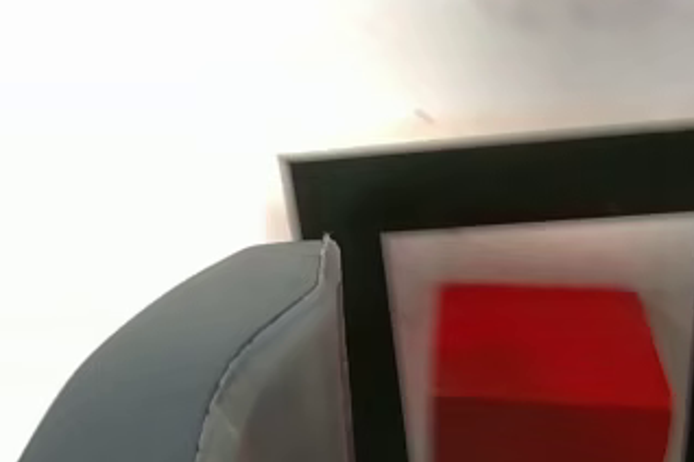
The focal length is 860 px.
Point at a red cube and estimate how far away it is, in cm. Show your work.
Position in the image: (551, 393)
Edge pixels: (433, 422), (667, 433)
Size in pixels = √((667 − 433)² + (433 − 422)²) = 234 px
Real size ≈ 3.8 cm
Depth = focal length × real size ÷ size in pixels = 860 × 3.8 ÷ 234 = 14.0 cm
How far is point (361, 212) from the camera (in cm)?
17.0
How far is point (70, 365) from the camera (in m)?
0.202
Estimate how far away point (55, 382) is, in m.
0.206
